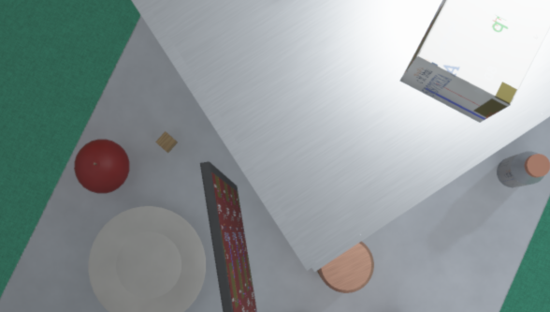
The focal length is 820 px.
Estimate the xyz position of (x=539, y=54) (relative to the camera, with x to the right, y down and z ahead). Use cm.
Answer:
(17.9, -6.8, 55.3)

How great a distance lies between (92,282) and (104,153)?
189 mm

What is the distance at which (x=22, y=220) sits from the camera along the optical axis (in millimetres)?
1904

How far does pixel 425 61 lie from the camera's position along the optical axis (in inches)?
18.73

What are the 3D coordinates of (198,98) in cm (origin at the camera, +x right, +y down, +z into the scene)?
(-5.2, -3.9, 55.4)

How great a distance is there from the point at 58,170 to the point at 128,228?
787 mm

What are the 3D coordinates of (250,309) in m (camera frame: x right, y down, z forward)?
(-0.027, 0.168, 0.902)

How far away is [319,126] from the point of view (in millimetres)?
551

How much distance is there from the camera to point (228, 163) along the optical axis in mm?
1203

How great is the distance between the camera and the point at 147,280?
3.891 feet

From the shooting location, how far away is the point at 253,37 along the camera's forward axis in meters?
0.558

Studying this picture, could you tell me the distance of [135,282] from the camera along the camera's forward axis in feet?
3.891

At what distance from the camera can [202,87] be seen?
555 millimetres

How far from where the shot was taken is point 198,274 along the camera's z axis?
46.20 inches
